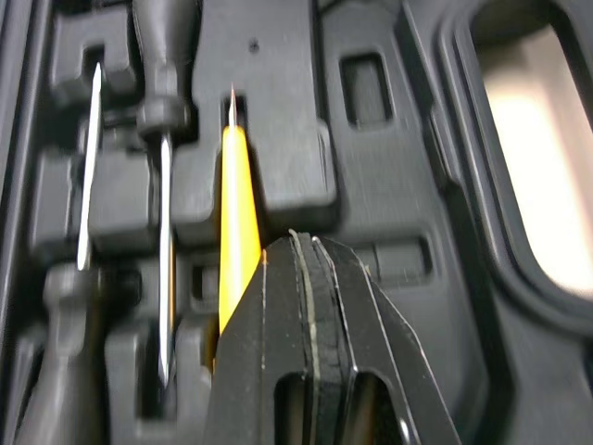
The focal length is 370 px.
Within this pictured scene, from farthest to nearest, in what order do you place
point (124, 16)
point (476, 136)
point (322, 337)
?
point (124, 16) → point (476, 136) → point (322, 337)

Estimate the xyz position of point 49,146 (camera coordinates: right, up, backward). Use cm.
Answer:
(-8.3, 2.5, -12.2)

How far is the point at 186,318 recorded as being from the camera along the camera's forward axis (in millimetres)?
104

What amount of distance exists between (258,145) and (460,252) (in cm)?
6.3

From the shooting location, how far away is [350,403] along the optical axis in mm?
58

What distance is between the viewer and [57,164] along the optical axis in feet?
0.383

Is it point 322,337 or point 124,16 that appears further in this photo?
point 124,16

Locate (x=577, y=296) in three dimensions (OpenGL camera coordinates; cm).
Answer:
(5.9, -1.6, -7.6)

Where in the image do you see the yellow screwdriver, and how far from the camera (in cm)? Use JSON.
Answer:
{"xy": [238, 213], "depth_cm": 10.0}

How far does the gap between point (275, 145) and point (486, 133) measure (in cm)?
5.5

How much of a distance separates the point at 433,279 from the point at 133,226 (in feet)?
0.283

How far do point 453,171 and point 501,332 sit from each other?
0.040 m

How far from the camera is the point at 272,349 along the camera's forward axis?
58mm

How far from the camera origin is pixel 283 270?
0.076m

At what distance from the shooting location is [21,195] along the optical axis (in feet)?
0.366

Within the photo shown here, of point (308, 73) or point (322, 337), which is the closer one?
point (322, 337)

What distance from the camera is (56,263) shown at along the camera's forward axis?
0.377ft

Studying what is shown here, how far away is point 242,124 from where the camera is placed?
0.365ft
